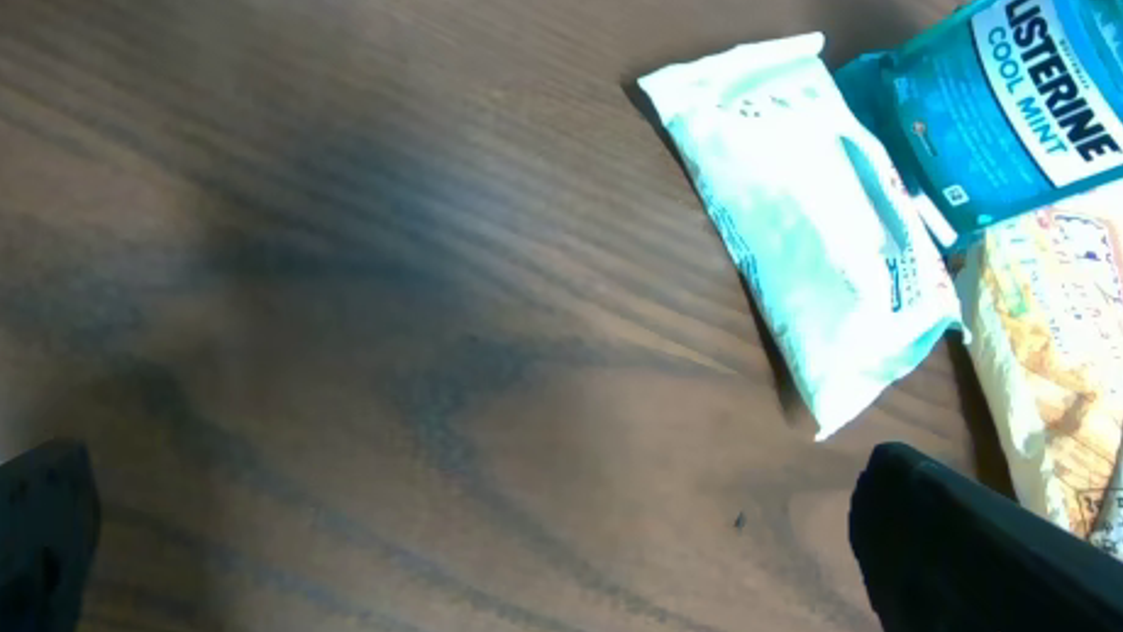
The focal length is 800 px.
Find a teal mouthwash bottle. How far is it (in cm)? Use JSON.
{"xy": [1063, 69], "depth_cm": 22.3}
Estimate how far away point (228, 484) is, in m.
0.181
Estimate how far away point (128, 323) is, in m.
0.184
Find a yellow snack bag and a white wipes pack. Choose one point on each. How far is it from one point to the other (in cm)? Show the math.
Yellow snack bag: pixel (1087, 379), depth ≈ 26.3 cm
White wipes pack: pixel (806, 218), depth ≈ 23.6 cm
Difference in the image plane ≈ 12.0 cm
Depth difference = 26.3 − 23.6 = 2.7 cm
Total distance = √(difference in the image plane² + depth difference²) = √(12.0² + 2.7²) = 12.3 cm
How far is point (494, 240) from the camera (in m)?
0.229
